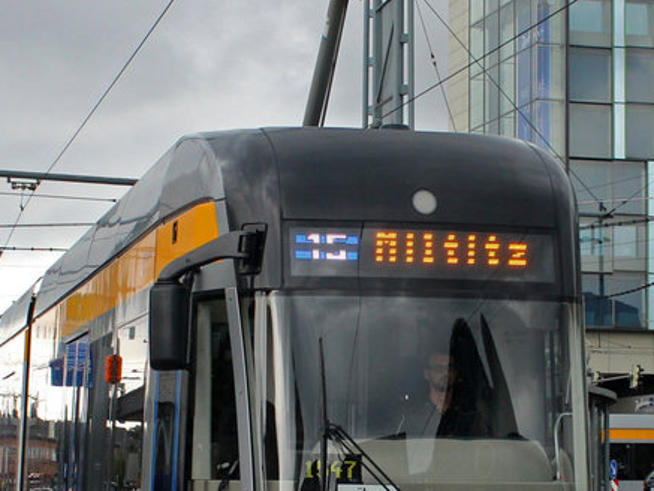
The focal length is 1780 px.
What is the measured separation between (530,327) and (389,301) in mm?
685

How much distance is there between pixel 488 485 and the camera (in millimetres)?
7950

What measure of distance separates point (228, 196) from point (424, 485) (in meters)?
1.79

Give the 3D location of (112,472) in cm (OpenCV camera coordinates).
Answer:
(-124, 132, 1043)

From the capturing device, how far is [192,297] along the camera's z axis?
8693 millimetres

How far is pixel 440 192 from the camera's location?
8.47 m

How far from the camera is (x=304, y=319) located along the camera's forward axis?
809 centimetres

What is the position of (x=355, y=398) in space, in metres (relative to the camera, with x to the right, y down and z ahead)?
(0.13, 0.69, 7.96)

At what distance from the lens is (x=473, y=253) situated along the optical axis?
836 cm

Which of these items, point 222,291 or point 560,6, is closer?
point 222,291

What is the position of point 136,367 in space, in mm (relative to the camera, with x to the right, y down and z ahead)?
(-1058, 683, 10013)

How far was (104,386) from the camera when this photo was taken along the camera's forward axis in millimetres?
11109

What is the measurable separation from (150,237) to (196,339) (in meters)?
1.66

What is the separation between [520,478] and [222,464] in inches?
54.7

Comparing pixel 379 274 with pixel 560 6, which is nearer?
pixel 379 274

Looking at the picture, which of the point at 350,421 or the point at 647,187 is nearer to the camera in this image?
the point at 350,421

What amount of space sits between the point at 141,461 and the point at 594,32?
46.9 meters

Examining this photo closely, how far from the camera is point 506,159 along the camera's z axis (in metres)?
8.74

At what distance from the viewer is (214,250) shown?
840cm

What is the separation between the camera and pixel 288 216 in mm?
8308

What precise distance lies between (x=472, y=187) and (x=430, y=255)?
0.44 m
